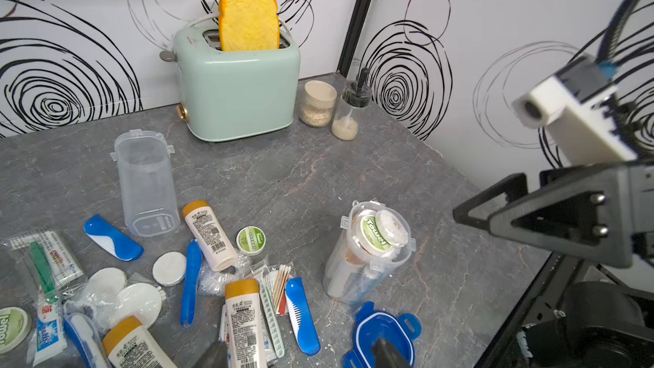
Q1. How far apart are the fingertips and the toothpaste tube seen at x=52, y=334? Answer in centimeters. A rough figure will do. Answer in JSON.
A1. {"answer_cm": 33}

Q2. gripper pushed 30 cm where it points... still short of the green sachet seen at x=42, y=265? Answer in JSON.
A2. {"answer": false}

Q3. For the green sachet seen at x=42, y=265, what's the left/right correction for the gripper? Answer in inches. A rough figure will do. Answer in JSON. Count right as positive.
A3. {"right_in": -12}

